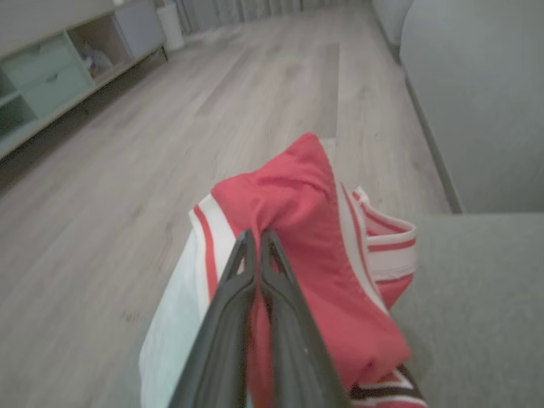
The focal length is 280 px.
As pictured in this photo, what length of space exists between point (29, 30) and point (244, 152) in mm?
1671

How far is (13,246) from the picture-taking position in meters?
0.91

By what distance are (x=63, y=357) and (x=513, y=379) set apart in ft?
2.61

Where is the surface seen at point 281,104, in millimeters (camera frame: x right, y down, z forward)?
(45, -472, 1341)

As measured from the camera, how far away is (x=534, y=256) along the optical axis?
0.664 feet

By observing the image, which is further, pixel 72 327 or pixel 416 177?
pixel 416 177

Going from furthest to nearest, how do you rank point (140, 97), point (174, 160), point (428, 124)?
point (140, 97) > point (174, 160) > point (428, 124)

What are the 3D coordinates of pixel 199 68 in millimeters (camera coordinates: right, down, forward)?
(-538, -998, 2047)

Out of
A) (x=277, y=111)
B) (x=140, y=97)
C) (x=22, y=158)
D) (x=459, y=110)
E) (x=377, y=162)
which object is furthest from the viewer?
(x=140, y=97)

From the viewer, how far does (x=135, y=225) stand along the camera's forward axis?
0.88 m

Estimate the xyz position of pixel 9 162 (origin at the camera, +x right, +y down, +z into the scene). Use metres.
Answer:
(-1.507, -0.244, 1.475)

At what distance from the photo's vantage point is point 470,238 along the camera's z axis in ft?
0.74

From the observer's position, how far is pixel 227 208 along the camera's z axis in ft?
0.44

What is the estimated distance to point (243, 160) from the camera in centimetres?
104.6

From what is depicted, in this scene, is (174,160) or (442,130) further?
(174,160)

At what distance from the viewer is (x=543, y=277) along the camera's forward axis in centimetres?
18.8

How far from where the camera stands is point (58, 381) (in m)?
0.54

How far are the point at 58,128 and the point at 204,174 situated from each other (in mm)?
1393

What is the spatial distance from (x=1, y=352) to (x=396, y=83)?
167.3 cm

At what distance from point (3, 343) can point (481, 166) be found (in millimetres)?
1138

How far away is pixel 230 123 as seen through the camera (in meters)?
1.29

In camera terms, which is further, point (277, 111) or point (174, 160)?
point (277, 111)

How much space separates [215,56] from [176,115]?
99.7cm
